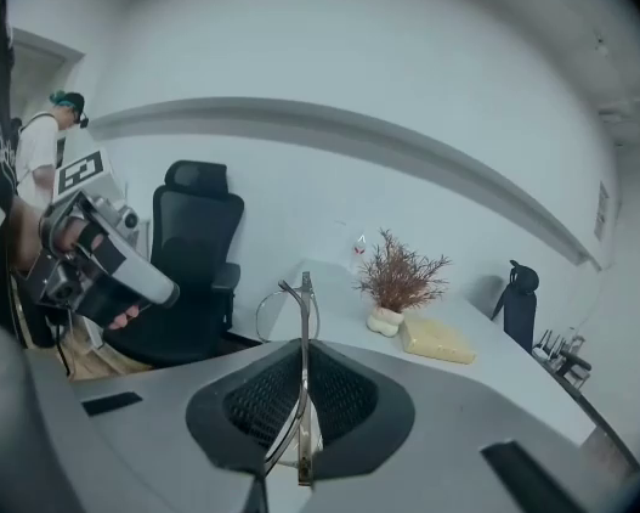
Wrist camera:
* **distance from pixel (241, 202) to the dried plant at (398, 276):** 32.8 inches.
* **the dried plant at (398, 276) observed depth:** 17.4 inches.
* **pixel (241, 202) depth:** 35.2 inches.
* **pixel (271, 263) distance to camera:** 40.2 inches.
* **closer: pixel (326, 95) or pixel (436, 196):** Pixel (326, 95).
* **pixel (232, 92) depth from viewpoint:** 24.6 inches.
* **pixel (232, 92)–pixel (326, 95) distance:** 17.4 inches.
